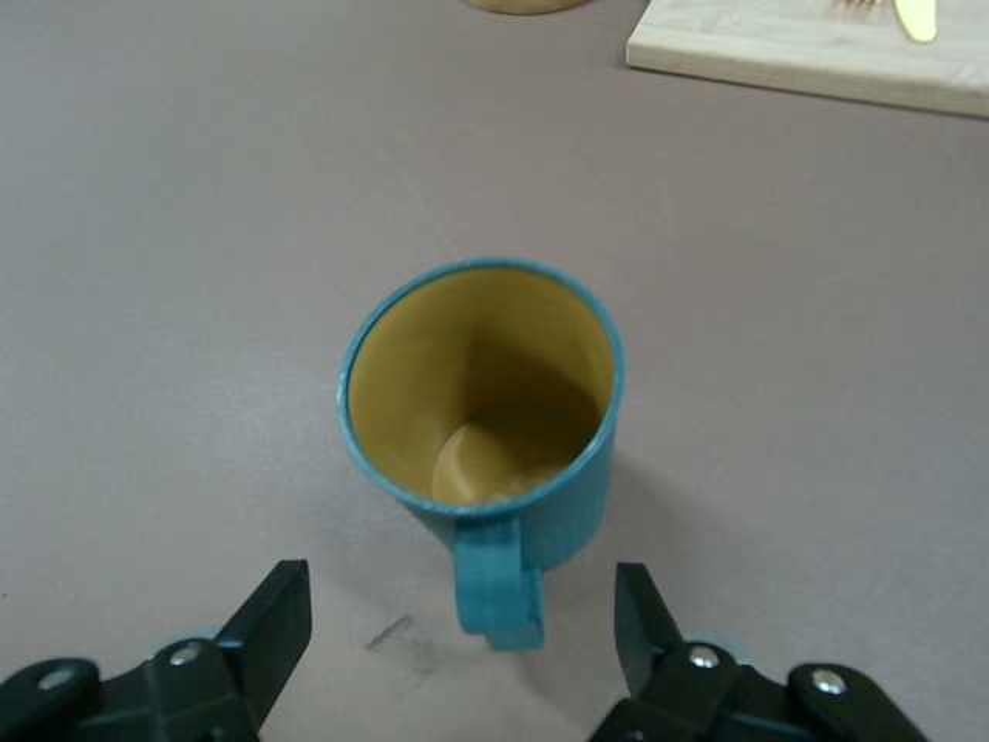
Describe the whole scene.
An empty-looking blue mug with a yellow interior stands on a greyish surface, its handle pointing towards the camera between two black gripper jaws. At the top right is the corner of a pale wooden board with the ends of what look like gold-coloured cutlery on it. The edge of another wooden-looking object shows at the top of the picture.
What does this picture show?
A blue mug with a yellow inside stands on a plain greyish surface, with the two black jaws of a gripper reaching in from the bottom of the picture.
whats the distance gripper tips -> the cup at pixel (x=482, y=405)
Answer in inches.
The distance from the fingertips to the cup at pixel (x=482, y=405) is 4.4 inches.
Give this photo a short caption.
Blue mug in front of gripper
